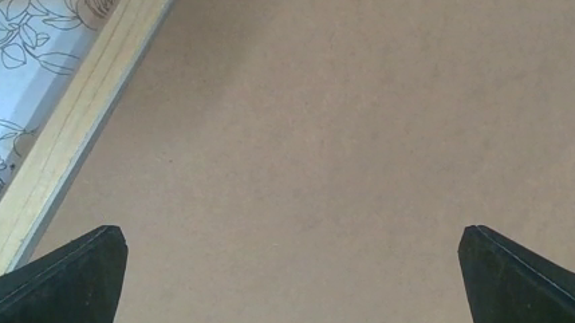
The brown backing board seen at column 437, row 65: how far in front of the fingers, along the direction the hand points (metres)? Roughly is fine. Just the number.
0.14
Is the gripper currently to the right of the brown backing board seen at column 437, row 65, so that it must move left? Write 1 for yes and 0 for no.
0
